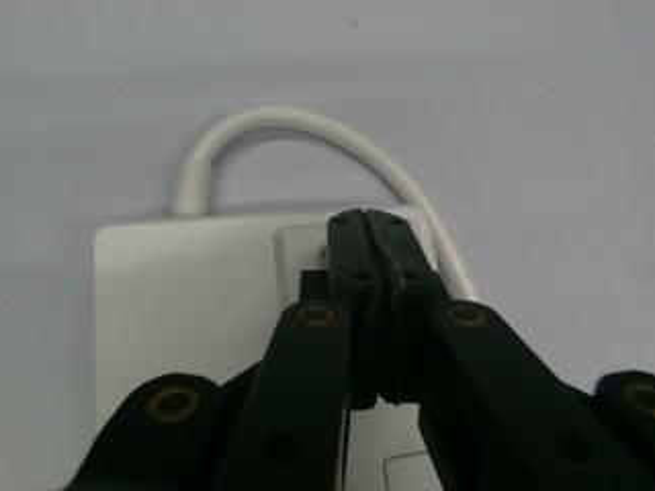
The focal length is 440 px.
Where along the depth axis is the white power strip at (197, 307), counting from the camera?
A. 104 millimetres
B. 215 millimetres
A
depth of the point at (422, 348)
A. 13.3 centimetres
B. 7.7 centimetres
B
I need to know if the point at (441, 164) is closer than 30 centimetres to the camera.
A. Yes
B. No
A
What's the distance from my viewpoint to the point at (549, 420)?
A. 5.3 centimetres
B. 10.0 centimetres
A
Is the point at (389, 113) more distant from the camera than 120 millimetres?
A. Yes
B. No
A
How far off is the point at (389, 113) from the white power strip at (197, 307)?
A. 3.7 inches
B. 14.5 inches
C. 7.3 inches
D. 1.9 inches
A
